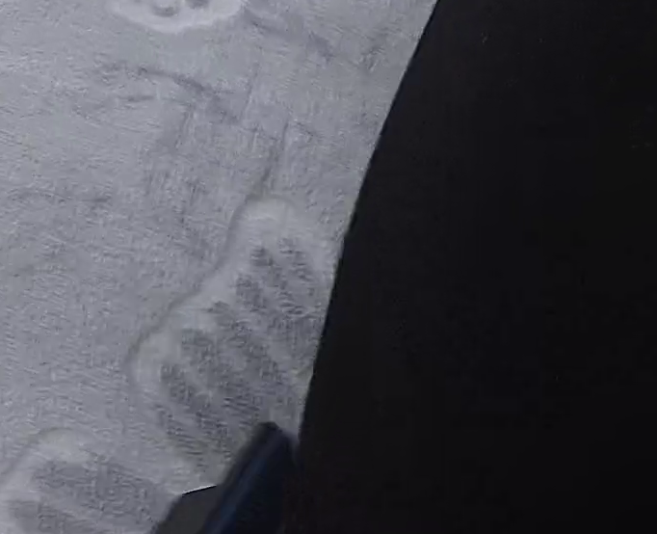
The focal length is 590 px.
**Question:** Depth estimate for point 368,263, please. (Unit: centimetres) Return JSON.
**Answer:** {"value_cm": 10.8}

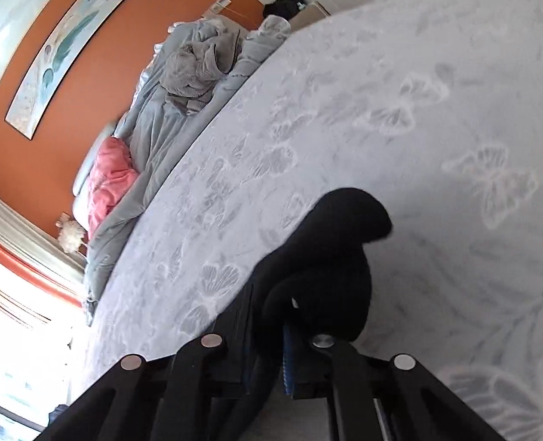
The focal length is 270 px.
**Question:** Depth estimate for point 61,180, please. (Unit: centimetres) Return JSON.
**Answer:** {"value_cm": 169.3}

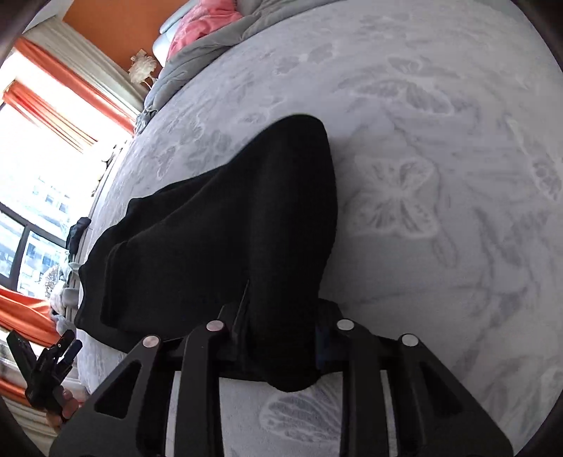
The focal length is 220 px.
**Question:** Depth estimate for point 115,133, please. (Unit: centimetres) Return JSON.
**Answer:** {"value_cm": 139.7}

